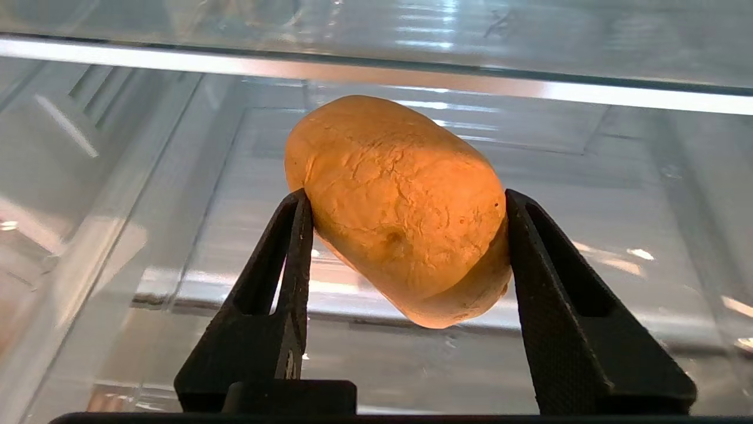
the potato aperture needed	2 inches.
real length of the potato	3 inches.
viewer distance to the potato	4 inches.
